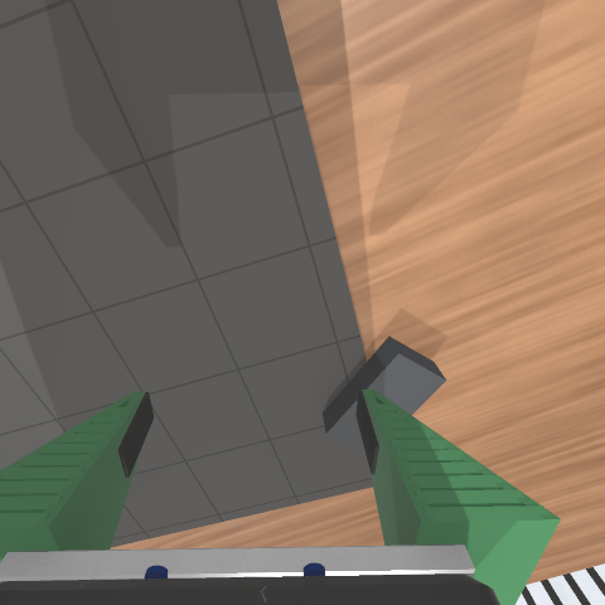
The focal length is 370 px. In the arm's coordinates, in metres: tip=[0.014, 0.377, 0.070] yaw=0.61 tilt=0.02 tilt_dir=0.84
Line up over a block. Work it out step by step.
Block: pixel (388, 377)
Where the gripper would land: (259, 328)
Error right in the picture ≈ 0.067 m
Error up in the picture ≈ -0.021 m
Picture right, in the arm's axes = (cos(yaw), sin(yaw)) = (cos(0.61), sin(0.61)) = (0.820, 0.573)
Picture up, in the arm's axes = (-sin(yaw), cos(yaw)) = (-0.573, 0.820)
Move = error right × picture right + error up × picture up = 0.067 × (0.820, 0.573) + (-0.021) × (-0.573, 0.820) = (0.067, 0.021) m
Goal = tip + move = (0.014, 0.377) + (0.067, 0.021) = (0.081, 0.398) m
Length of the move = √(0.067² + 0.021²) = 0.070 m
Lined up before the move (within 0.02 m)? 0.070 ≥ 0.02, so no
